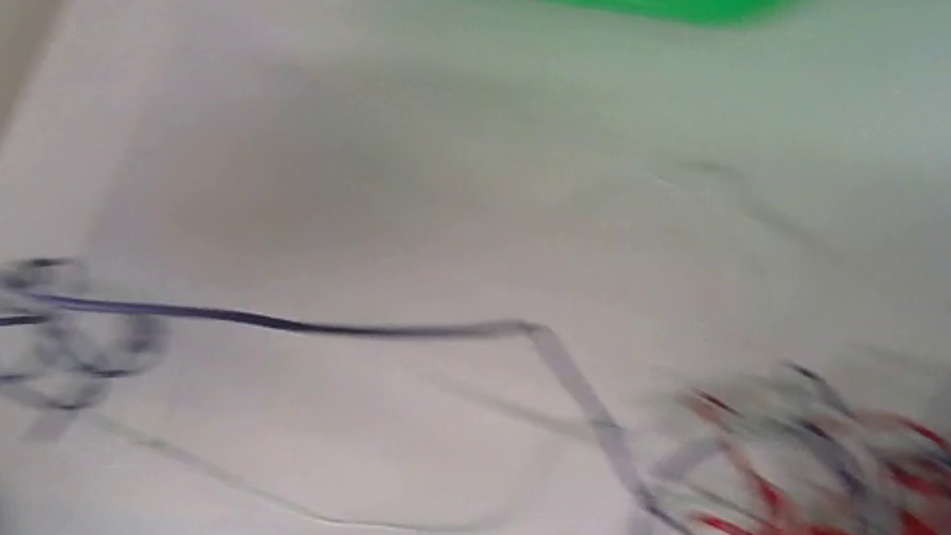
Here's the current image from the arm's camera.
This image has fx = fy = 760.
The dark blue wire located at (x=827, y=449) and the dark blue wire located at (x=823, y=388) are 0.018 meters apart.
